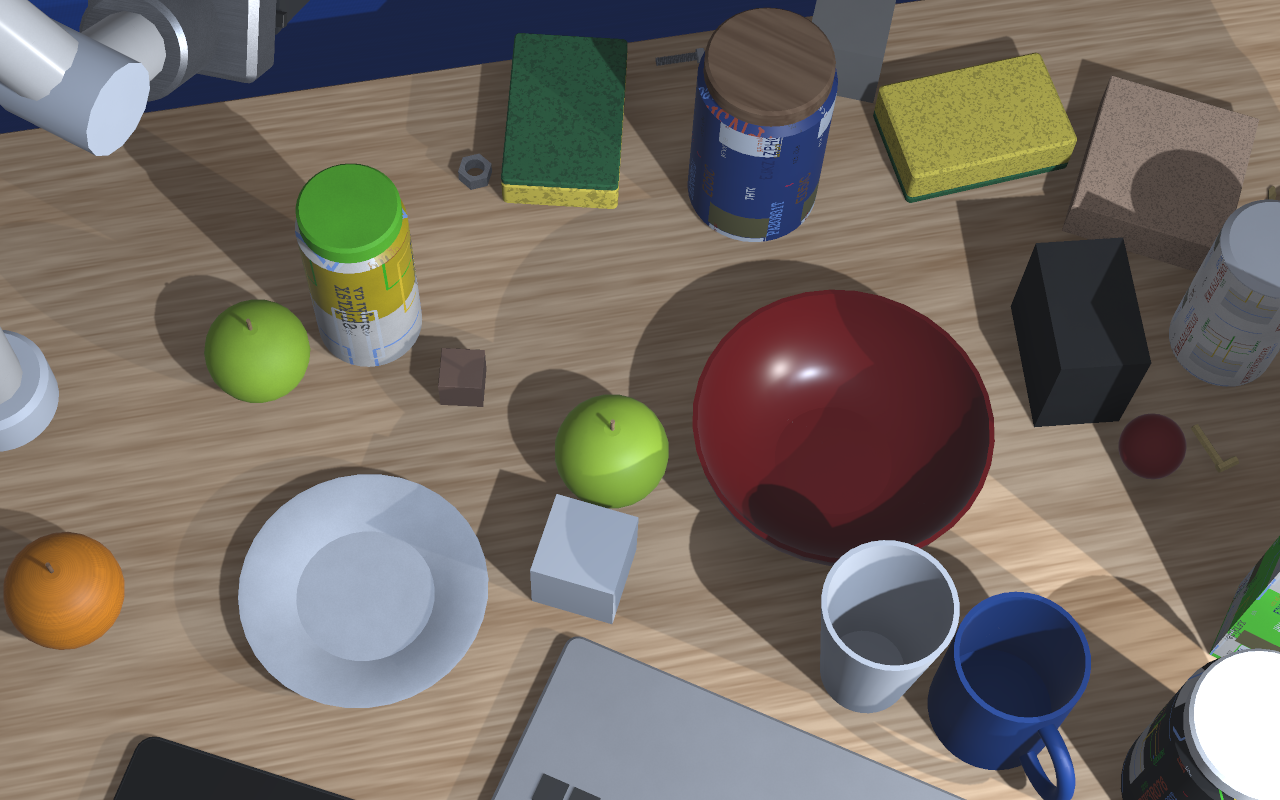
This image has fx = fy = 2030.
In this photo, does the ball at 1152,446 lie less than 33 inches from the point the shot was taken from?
No.

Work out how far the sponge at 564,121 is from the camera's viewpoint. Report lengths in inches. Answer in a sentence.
That's 51.3 inches.

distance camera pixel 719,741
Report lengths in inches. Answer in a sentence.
The depth is 45.1 inches.

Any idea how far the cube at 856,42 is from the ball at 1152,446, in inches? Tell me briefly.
About 12.8 inches, straight-line.

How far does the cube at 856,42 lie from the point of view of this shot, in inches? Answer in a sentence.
I'd say 51.6 inches.

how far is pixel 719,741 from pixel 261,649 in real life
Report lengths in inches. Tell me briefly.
10.5 inches or so.

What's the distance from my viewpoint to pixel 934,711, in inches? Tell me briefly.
Looks like 45.3 inches.

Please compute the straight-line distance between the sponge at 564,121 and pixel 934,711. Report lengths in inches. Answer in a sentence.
The distance is about 17.5 inches.

